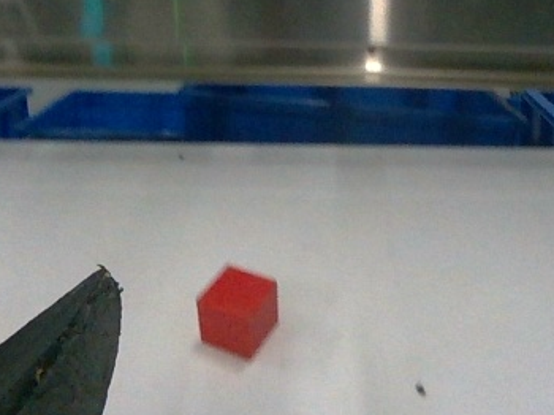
Check: the small glossy red magnetic cube lies to the left of the end effector?
Yep

what is distance of the small glossy red magnetic cube to the camera
Answer in cm. Number only.
35.8

Give the up/down error between the gripper's forward axis and the small glossy red magnetic cube, measured in the wrist camera view. Answer in cm.
down by 18.3

